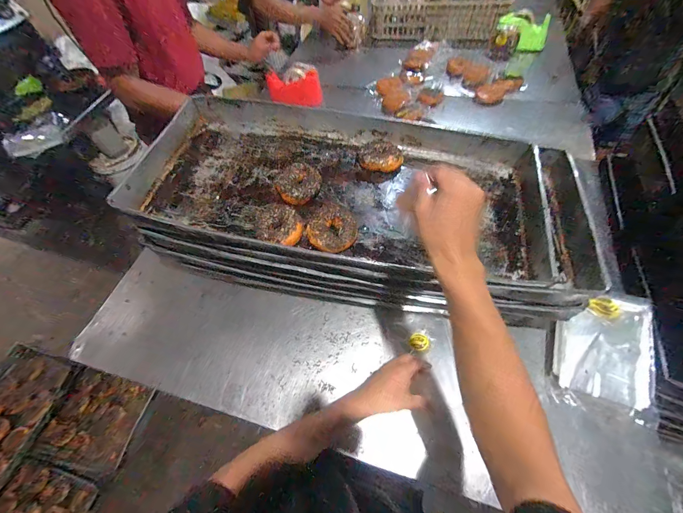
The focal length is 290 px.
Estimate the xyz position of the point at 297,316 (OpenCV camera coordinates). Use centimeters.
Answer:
(-10.5, 14.1, 68.2)

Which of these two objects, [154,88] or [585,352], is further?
[154,88]

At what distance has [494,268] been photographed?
21.35 inches

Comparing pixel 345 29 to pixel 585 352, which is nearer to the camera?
pixel 585 352

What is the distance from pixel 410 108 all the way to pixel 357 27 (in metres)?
0.67

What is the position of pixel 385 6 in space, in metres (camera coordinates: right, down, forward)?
(0.200, -1.148, 1.321)

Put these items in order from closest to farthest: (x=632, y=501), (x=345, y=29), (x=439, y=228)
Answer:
(x=439, y=228), (x=632, y=501), (x=345, y=29)

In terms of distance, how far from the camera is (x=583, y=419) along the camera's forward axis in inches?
20.64

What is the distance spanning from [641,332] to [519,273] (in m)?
0.26

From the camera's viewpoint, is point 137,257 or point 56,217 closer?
point 56,217

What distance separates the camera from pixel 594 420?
0.52 meters

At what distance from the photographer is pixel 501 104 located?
108.4 centimetres

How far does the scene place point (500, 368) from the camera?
285 millimetres

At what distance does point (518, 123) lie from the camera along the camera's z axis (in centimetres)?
100.1

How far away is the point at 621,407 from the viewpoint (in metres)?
0.52

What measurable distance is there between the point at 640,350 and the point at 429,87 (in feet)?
3.44

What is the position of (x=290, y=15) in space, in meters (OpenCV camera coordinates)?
(-0.247, -1.160, 1.385)

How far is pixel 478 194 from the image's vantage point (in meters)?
0.29

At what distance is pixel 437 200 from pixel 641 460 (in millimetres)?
622

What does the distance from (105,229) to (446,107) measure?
1098 mm

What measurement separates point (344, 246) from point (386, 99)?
2.702 ft

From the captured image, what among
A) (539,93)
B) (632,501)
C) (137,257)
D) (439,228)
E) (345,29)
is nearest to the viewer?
(439,228)

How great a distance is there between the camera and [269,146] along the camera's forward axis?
0.71m
